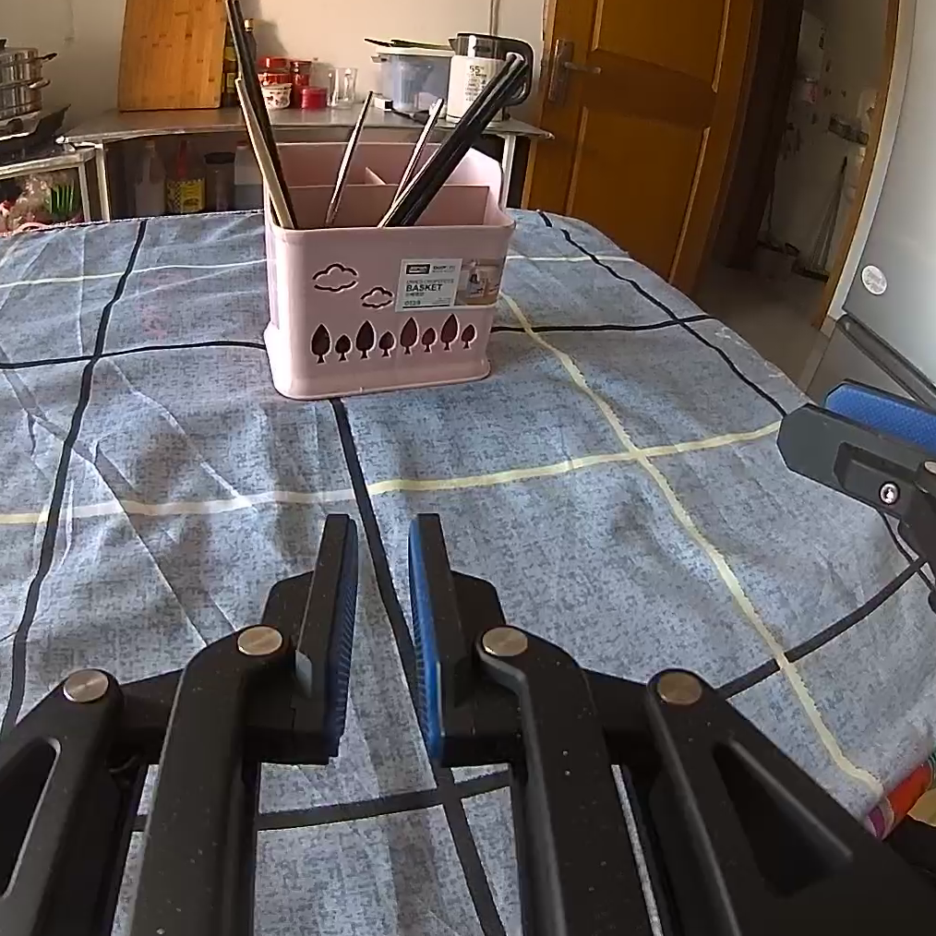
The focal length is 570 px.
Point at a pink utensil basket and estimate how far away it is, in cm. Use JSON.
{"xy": [372, 310], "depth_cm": 33.5}
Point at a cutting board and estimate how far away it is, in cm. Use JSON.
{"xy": [172, 48], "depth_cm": 130.1}
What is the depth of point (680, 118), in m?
1.462
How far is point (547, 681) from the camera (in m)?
0.068
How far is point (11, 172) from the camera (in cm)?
100.2
